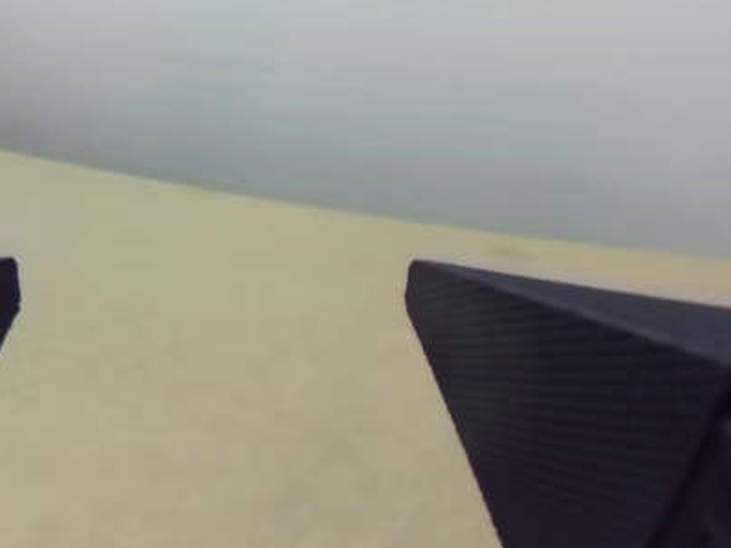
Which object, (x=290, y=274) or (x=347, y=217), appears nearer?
(x=290, y=274)

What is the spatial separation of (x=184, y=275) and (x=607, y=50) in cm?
46.9

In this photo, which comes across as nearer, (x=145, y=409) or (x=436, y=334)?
(x=436, y=334)

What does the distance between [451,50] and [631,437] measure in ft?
2.057

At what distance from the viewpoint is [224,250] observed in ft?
1.632

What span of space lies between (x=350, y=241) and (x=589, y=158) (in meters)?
0.290

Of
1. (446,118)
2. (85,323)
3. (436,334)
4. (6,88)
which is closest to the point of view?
(436,334)

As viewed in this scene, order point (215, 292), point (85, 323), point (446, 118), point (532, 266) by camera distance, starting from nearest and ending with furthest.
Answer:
point (85, 323), point (215, 292), point (532, 266), point (446, 118)

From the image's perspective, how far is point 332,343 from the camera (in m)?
0.385

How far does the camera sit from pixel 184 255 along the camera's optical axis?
18.76 inches

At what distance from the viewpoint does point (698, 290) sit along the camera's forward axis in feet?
1.519

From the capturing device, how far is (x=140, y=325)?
1.245 ft

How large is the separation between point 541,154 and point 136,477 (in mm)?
530

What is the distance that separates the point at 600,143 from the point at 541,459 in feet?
2.025

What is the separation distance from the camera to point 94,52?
74.4 centimetres

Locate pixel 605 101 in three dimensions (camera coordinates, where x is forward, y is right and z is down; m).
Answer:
(0.613, 0.259, -0.163)

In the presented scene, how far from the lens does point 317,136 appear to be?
710 millimetres

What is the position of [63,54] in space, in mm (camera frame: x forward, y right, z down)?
(758, -415, -296)

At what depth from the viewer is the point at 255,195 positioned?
0.759 meters

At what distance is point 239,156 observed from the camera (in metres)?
0.748

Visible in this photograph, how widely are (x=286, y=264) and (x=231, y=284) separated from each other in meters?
0.055

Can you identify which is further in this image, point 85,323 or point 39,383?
point 85,323

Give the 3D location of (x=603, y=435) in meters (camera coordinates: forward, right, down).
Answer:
(0.067, 0.028, 0.019)
